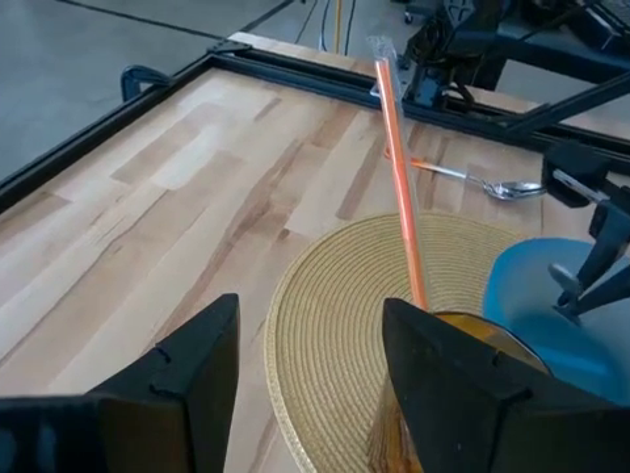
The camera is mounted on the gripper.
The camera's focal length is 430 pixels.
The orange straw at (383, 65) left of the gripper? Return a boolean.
false

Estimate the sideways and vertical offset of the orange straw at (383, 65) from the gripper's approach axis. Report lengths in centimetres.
4.3 right, then 6.6 up

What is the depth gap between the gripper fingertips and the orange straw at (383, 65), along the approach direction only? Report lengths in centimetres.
13.3

